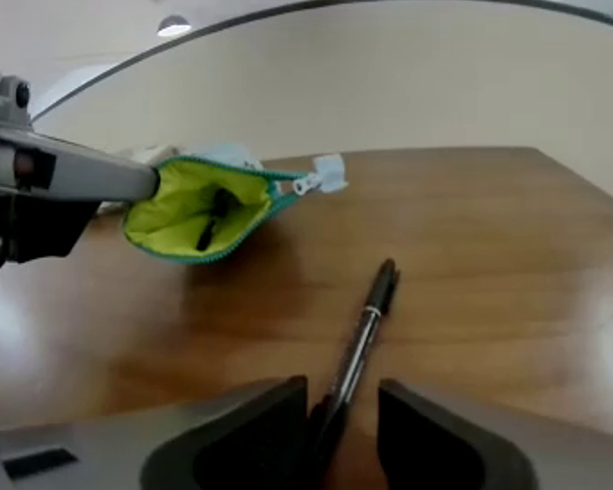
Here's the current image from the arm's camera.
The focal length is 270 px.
Of the spot at (509,364) and the spot at (276,235), the more remote from the camera is the spot at (276,235).
The estimated distance from the spot at (413,134) to the spot at (276,235) is 33.6 cm.
The distance between the lens and the spot at (413,134) is 43.5 cm.
